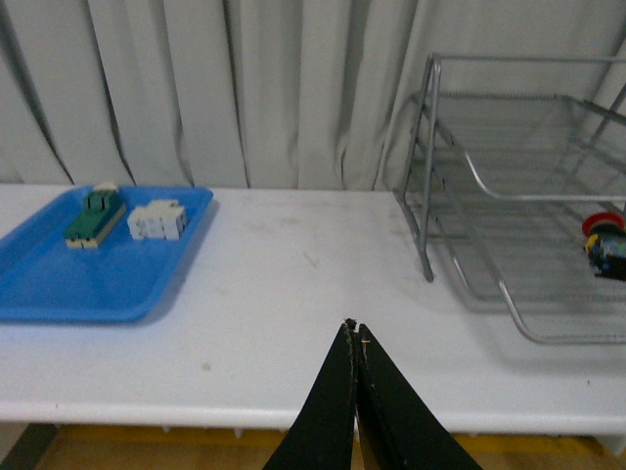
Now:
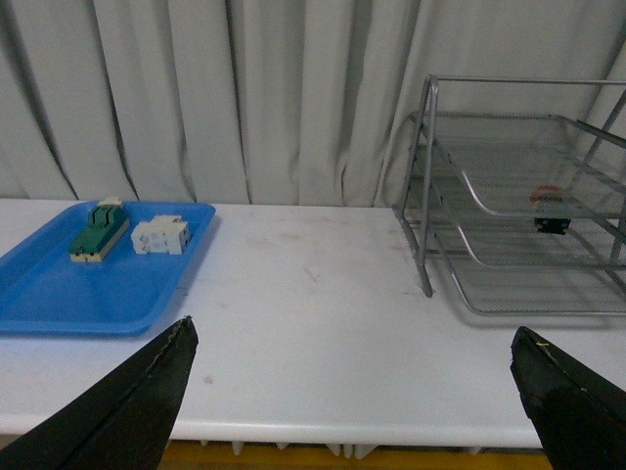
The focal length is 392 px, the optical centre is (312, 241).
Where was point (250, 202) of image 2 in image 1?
[249, 186]
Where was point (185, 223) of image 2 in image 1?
[182, 208]
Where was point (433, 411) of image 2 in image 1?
[434, 397]
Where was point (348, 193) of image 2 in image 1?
[348, 177]
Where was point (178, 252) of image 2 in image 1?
[175, 237]
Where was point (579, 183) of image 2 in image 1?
[585, 165]
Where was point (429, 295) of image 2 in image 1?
[430, 280]
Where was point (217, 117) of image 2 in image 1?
[214, 99]
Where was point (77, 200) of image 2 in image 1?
[73, 185]
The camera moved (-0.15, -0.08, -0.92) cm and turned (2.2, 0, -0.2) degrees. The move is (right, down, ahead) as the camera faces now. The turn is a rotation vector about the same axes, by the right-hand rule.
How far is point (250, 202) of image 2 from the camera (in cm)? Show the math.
In image 1: (249, 186)
Lens distortion: small
Corrected for the turn = (249, 186) rotated by (-2.2, 0, 0.2) degrees = (249, 201)
Disparity in x = 249 - 250 = -1 px, too small to triangulate
Depth by eye ≈ 76.2 cm
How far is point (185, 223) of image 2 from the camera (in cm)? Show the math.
In image 1: (182, 208)
Lens distortion: small
Corrected for the turn = (182, 208) rotated by (-2.2, 0, 0.2) degrees = (182, 223)
Disparity in x = 182 - 185 = -3 px, too small to triangulate
Depth by eye ≈ 61.8 cm
